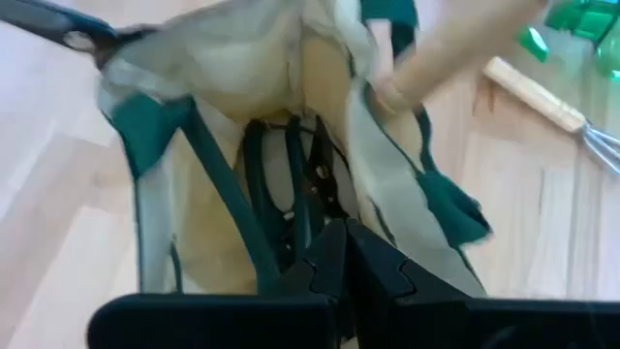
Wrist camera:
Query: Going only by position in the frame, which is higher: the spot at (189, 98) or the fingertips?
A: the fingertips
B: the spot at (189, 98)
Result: B
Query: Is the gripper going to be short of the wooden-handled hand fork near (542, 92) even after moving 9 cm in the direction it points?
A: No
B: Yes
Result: B
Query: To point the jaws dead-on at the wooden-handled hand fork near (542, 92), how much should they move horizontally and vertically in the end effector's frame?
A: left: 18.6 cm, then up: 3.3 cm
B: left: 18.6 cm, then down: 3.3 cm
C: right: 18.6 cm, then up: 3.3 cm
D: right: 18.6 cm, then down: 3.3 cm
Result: C
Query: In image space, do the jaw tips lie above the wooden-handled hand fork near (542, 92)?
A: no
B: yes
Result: A
